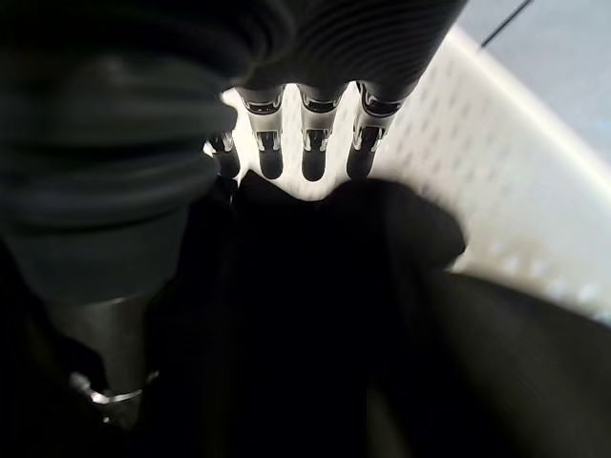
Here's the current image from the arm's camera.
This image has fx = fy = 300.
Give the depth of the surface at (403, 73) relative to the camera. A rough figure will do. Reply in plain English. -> The distance from the camera to the surface at (403, 73) is 8cm.
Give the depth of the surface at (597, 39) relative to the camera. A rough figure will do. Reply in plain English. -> The distance from the camera to the surface at (597, 39) is 34cm.
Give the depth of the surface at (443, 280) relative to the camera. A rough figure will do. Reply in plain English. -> The distance from the camera to the surface at (443, 280) is 12cm.
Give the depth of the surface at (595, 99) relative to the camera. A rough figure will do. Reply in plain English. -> The distance from the camera to the surface at (595, 99) is 34cm.
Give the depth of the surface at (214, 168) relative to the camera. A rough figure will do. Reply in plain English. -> The distance from the camera to the surface at (214, 168) is 7cm.
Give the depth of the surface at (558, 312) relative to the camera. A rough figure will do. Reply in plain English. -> The distance from the camera to the surface at (558, 312) is 11cm.
